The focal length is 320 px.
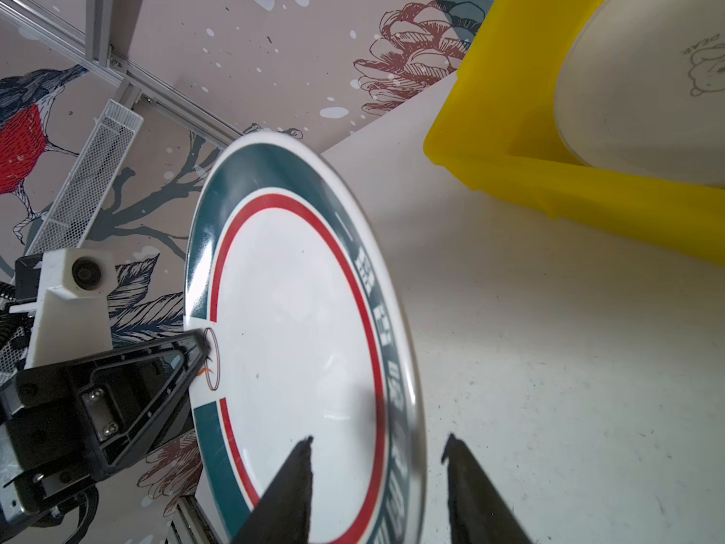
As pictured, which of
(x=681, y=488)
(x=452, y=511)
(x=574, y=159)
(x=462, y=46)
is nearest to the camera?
(x=452, y=511)

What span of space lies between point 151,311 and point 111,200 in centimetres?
21.8

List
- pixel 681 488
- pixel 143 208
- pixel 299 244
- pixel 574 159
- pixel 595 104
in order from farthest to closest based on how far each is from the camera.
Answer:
pixel 143 208 > pixel 574 159 > pixel 595 104 > pixel 681 488 > pixel 299 244

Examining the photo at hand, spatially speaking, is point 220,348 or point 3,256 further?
point 3,256

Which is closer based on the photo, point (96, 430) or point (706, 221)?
point (706, 221)

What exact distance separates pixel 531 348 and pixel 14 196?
0.82 m

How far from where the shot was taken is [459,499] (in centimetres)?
7.5

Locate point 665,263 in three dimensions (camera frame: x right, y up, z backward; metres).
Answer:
(0.212, 0.006, -0.215)

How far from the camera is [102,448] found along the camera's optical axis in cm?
18.8

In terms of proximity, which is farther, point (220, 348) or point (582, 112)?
point (582, 112)

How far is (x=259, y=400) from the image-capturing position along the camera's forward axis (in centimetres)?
17.0

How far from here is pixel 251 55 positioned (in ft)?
1.90

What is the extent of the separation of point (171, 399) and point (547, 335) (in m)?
0.27

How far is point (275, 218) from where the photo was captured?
0.14m

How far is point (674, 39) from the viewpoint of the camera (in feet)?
0.74

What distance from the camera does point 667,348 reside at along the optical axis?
0.20 meters

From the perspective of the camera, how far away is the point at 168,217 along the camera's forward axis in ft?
2.37

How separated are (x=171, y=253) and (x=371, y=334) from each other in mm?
749

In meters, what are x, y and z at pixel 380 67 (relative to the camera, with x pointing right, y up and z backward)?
(0.030, 0.313, -0.528)

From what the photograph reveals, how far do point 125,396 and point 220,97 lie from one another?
2.159 ft

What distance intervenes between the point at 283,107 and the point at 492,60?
1.605 feet

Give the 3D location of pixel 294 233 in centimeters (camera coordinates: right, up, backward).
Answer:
(-2.7, 1.5, -13.3)

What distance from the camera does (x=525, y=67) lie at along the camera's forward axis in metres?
0.31
